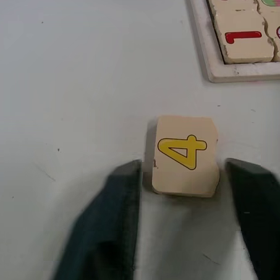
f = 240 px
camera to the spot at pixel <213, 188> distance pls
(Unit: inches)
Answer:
3.8 in
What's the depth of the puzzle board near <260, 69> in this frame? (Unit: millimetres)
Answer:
121 mm
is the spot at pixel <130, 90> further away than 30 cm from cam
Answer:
no
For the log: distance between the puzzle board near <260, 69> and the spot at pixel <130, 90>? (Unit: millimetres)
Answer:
68 mm
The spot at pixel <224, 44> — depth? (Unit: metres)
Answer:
0.124 m
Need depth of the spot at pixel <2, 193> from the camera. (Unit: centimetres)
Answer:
10.1 cm
